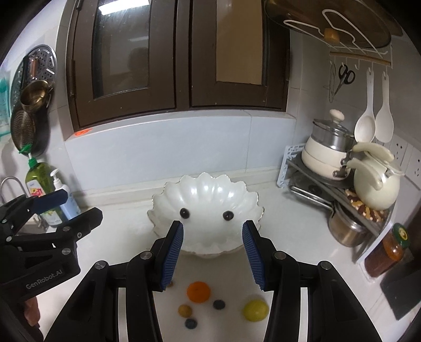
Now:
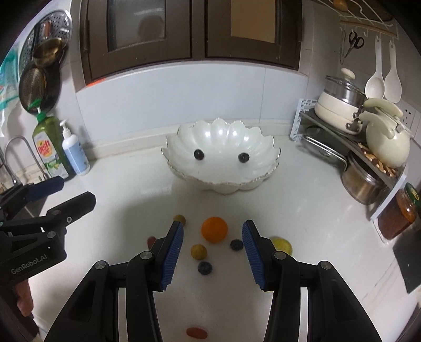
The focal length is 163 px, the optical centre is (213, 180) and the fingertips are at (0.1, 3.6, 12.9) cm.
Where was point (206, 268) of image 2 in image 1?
[192, 324]
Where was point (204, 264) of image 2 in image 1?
[190, 321]
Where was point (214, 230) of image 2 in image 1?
[198, 292]
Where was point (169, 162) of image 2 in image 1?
[155, 228]
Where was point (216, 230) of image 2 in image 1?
[200, 293]
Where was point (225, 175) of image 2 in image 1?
[210, 237]
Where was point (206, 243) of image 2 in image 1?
[192, 303]
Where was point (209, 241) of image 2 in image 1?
[194, 301]
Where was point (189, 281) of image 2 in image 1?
[177, 334]
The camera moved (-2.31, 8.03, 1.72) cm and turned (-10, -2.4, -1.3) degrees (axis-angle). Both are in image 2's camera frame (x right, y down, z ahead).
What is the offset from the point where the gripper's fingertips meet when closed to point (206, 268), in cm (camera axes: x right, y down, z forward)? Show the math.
Match in image 1: (192, 324)
Lens distortion: too large to triangulate
Depth by eye: about 22.5 cm
Right of the camera: about -1.0 cm
Down from the camera: about 13.4 cm
Offset = (right, down, depth) - fingertips = (-1.0, 13.4, 22.5) - (0.1, 3.6, 12.9) = (-1.1, 9.8, 9.6) cm
Between the fingers? no
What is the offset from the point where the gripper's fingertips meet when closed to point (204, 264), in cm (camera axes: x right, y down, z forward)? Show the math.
Match in image 1: (190, 321)
Lens distortion: too large to triangulate
Depth by eye: about 23.2 cm
Right of the camera: about -1.3 cm
Down from the camera: about 13.1 cm
Offset = (right, down, depth) - fingertips = (-1.3, 13.1, 23.2) - (0.1, 3.6, 12.9) = (-1.4, 9.5, 10.3) cm
Between the fingers? no
